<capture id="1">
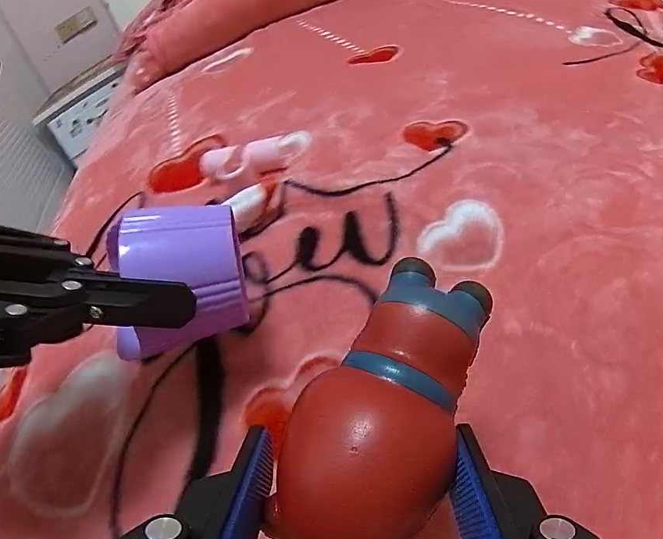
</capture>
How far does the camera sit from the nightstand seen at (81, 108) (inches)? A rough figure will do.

59 in

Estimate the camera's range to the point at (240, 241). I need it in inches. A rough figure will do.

12 in

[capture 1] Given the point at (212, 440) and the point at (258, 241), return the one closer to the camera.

The point at (212, 440)

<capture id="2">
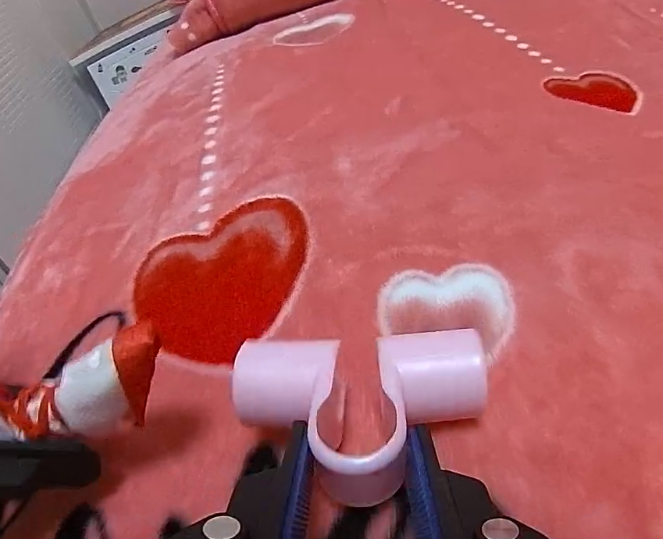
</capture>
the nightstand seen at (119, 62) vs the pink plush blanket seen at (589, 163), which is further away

The nightstand

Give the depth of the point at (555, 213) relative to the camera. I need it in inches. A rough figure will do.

7 in

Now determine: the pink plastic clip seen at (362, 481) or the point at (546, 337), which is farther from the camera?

The point at (546, 337)

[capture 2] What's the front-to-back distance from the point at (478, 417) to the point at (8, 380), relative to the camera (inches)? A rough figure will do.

3 in

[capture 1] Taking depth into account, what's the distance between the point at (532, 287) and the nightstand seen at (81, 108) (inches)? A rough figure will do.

68 in

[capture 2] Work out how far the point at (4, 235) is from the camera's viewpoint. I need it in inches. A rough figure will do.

36 in

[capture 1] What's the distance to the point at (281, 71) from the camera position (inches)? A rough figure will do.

22 in

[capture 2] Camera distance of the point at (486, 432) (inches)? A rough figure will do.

5 in

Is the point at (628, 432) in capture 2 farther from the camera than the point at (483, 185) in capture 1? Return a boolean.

False

